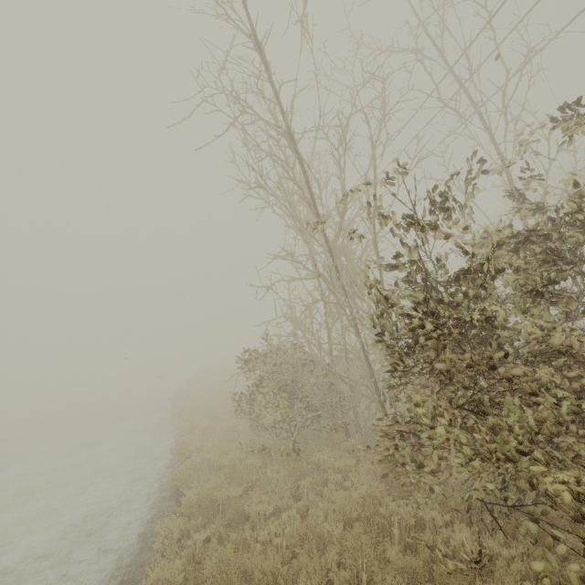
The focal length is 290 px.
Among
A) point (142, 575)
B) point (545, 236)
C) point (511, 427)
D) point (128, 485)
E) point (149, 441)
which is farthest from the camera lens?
point (149, 441)

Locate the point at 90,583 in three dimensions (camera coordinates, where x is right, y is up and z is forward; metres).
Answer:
(-3.80, -5.47, 5.50)

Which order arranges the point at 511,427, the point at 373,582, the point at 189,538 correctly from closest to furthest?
1. the point at 511,427
2. the point at 373,582
3. the point at 189,538

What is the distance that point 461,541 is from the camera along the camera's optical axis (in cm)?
434

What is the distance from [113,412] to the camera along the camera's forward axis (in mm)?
22578

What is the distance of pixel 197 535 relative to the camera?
550cm

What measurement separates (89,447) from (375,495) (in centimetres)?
1561

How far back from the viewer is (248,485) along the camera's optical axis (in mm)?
7277

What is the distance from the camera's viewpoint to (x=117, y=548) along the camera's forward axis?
6.35 meters

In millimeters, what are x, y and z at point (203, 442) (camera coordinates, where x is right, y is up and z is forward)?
(-3259, -5498, 10695)

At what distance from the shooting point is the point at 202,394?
20.4 m

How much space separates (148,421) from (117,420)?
381cm

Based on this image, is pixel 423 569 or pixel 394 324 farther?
pixel 423 569

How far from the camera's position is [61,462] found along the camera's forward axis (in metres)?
13.5

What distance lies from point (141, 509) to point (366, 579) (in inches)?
254

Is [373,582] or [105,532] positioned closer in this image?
[373,582]

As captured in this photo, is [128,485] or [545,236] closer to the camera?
[545,236]

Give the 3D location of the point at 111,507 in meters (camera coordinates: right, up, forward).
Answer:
(-5.08, -6.06, 8.23)

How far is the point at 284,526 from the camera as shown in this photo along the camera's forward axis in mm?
5543

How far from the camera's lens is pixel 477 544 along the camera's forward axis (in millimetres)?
4449

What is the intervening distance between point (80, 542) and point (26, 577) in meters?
0.97
